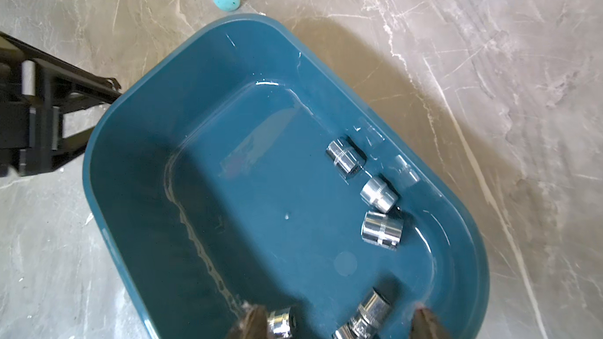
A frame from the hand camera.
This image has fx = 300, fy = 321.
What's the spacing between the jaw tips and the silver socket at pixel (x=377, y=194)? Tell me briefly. 12.1 cm.
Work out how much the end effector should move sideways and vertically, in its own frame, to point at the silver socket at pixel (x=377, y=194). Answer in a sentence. Go 3.3 cm to the right and 2.9 cm down.
